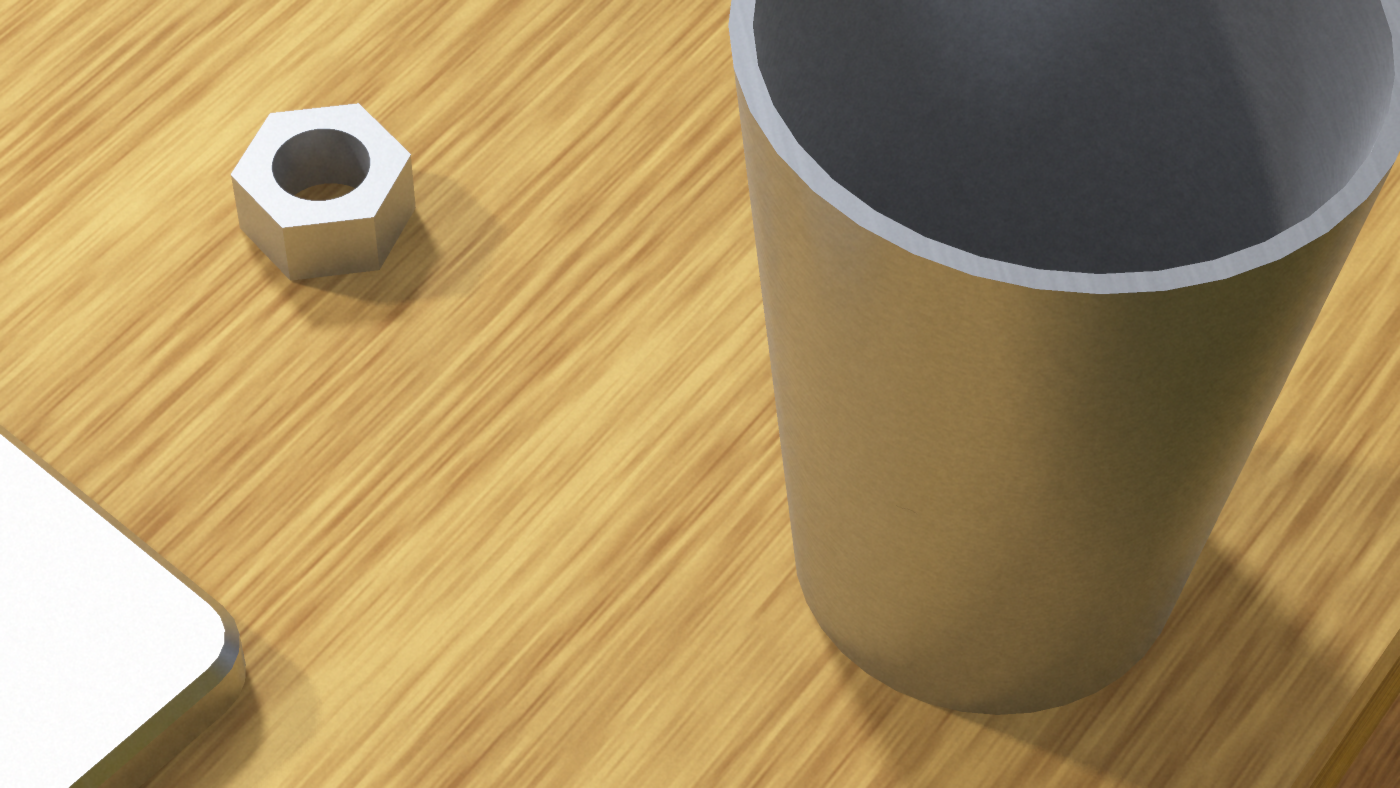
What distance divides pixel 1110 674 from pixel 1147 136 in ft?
0.261

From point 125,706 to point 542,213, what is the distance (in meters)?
0.120

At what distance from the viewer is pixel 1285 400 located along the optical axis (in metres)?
0.457

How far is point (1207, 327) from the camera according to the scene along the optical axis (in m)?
0.334

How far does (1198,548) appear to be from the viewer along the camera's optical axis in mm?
403

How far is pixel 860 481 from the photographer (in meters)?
0.379

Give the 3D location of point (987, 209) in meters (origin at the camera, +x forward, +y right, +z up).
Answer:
(0.423, 0.043, 0.028)

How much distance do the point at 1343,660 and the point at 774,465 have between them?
9.2cm

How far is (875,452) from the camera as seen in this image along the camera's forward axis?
370 millimetres

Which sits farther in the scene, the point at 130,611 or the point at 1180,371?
the point at 130,611

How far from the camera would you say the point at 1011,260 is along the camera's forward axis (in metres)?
0.430

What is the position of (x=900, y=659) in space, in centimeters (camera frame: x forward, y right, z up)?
(41.3, 2.9, -3.9)

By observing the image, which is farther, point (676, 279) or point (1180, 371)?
point (676, 279)

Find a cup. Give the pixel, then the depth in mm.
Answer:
(1023, 398), 344 mm

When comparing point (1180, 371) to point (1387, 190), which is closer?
point (1180, 371)

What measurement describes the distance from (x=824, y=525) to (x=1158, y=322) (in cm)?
8.3

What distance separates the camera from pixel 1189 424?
35.5 centimetres

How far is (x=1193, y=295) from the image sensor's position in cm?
32.7
